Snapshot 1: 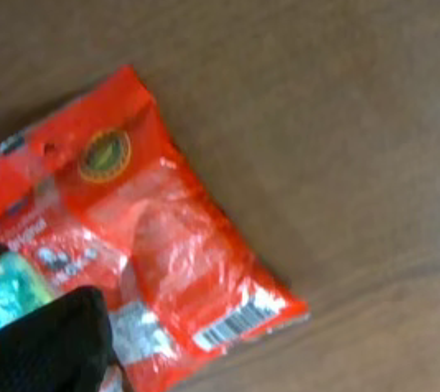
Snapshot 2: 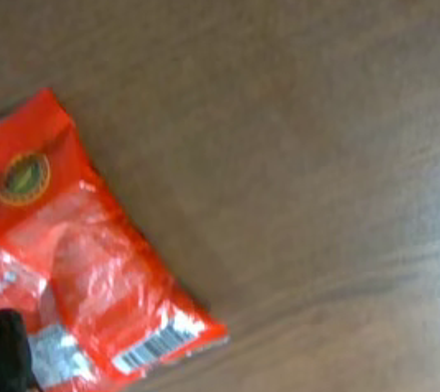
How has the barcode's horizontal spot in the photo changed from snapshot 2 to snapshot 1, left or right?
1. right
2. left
1
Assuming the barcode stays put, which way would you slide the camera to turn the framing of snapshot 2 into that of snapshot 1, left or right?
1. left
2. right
1
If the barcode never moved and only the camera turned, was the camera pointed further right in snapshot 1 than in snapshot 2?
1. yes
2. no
2
